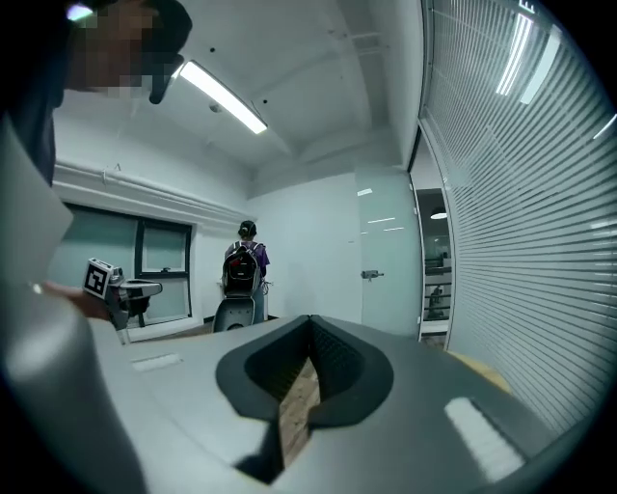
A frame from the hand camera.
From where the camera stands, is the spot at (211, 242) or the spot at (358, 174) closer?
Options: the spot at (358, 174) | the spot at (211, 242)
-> the spot at (358, 174)
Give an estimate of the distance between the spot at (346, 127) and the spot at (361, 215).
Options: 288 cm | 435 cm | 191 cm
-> 191 cm
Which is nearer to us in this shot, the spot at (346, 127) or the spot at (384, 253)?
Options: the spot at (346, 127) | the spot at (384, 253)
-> the spot at (384, 253)
